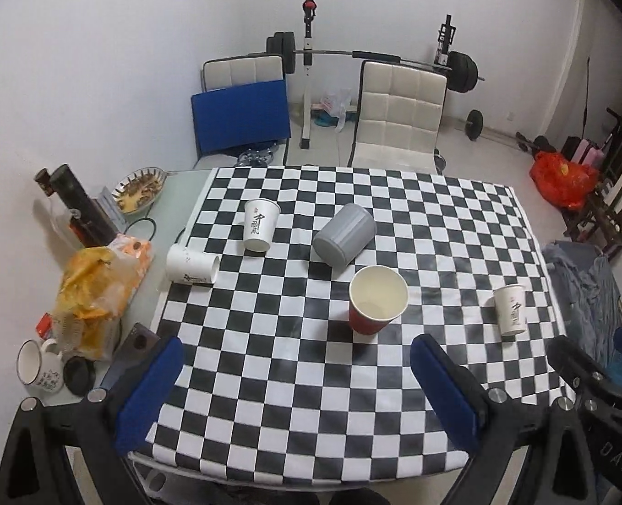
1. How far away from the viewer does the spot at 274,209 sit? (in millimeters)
549 millimeters.
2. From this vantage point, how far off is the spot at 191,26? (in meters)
0.852 meters.
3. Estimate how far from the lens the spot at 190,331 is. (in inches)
17.9 inches.
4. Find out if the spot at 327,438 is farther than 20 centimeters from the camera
Yes.
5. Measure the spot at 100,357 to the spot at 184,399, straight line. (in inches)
7.0 inches.
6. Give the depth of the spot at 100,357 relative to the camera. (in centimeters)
37.3 centimeters.
